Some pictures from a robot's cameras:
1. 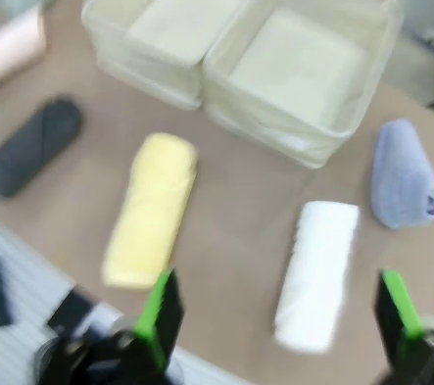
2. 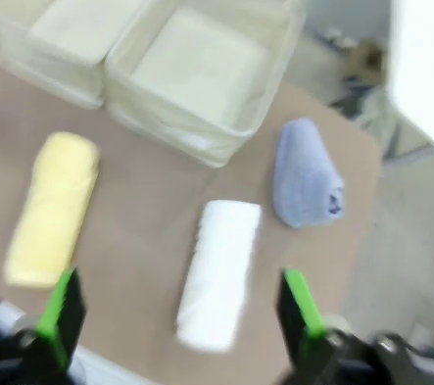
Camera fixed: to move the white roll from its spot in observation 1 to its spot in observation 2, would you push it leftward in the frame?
yes
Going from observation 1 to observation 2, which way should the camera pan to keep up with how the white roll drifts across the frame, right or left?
left
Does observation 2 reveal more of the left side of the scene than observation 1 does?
no
